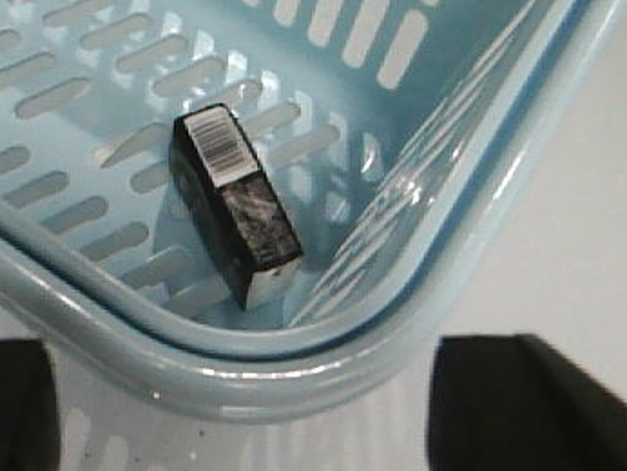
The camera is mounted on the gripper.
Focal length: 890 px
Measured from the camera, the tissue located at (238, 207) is 34.0 cm away.
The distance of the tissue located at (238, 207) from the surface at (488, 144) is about 13.6 cm.
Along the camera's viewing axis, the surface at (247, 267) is 34.0 cm out.
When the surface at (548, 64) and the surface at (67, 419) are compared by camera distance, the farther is the surface at (67, 419).
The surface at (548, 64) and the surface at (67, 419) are 23.4 cm apart.
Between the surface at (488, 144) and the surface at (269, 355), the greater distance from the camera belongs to the surface at (488, 144).
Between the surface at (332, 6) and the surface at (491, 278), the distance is 14.2 cm.
